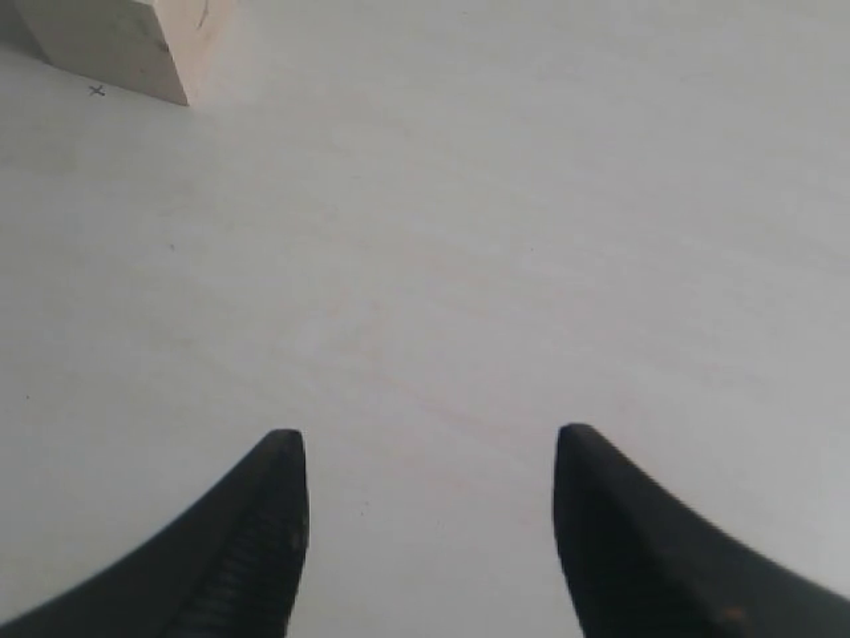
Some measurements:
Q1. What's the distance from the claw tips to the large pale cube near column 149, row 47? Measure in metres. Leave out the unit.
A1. 0.297

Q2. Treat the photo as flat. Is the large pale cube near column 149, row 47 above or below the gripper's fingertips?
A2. above

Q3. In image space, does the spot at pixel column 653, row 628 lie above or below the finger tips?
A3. below

